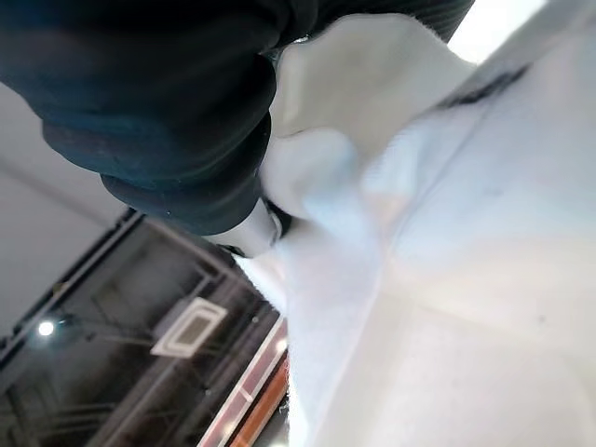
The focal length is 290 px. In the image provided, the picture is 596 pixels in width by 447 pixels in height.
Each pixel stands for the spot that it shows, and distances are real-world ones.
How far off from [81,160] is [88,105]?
0.018 metres

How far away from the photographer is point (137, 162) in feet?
0.202

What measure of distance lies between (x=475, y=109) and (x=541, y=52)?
21 millimetres

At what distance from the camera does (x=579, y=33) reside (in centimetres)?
7.2

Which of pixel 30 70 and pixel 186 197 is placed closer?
pixel 30 70

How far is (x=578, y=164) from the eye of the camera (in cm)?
7.4

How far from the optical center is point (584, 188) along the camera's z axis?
7.3cm

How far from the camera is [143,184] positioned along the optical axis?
2.82 inches

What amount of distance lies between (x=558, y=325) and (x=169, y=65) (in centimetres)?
11.5

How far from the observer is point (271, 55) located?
3.35 inches

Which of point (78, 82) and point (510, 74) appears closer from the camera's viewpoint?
point (78, 82)

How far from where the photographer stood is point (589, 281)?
0.077m

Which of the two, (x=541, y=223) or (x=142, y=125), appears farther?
(x=541, y=223)

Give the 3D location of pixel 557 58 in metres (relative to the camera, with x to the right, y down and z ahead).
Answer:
(0.072, -0.047, 0.075)

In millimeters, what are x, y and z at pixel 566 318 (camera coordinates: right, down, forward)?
(79, 23, 81)

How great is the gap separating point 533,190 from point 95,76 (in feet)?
0.332

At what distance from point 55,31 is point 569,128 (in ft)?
0.366

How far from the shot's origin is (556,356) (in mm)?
83

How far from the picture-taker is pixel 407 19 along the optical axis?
95 mm

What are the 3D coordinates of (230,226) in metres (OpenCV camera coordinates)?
(-0.016, -0.003, 0.086)
